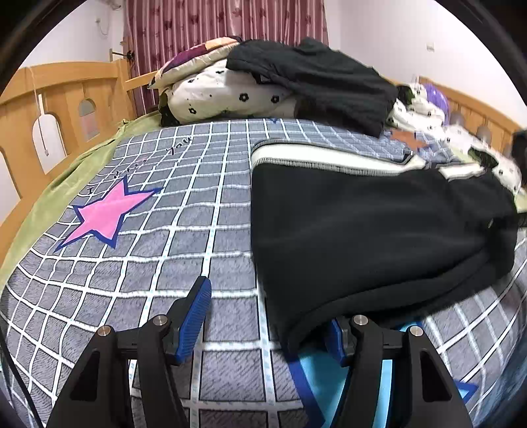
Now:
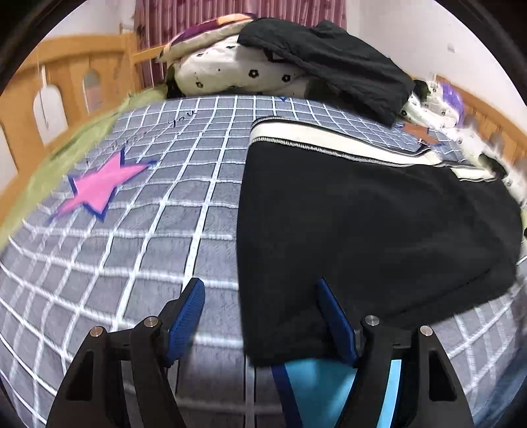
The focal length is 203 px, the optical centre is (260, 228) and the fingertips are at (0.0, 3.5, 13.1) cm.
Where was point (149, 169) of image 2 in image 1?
[153, 196]
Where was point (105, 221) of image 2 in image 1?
[116, 246]
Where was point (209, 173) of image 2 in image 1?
[212, 198]
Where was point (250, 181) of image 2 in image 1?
[257, 202]
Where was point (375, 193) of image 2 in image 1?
[370, 201]
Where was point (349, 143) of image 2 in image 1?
[342, 158]
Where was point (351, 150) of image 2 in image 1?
[346, 164]
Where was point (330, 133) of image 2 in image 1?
[324, 150]
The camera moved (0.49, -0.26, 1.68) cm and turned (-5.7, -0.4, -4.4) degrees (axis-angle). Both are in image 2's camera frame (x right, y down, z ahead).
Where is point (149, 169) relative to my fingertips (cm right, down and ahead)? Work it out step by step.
In image 1: (153, 196)
Lens distortion: too large to triangulate
Estimated depth ≈ 22.6 cm
Right of the camera ≈ -14.4 cm
Down from the camera ≈ -7.6 cm
Offset = (right, down, depth) - fingertips = (-14.4, -7.6, 22.6) - (0.0, 3.5, 13.1) = (-14.4, -11.1, 9.5) cm
Between the fingers? no
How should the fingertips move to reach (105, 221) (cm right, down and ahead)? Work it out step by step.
In image 1: (116, 246)
Lens distortion: too large to triangulate
Estimated depth ≈ 16.4 cm
Right of the camera ≈ -15.9 cm
Down from the camera ≈ -0.7 cm
Offset = (right, down, depth) - fingertips = (-15.9, -0.7, 16.4) - (0.0, 3.5, 13.1) = (-15.9, -4.2, 3.3) cm
Between the fingers? no
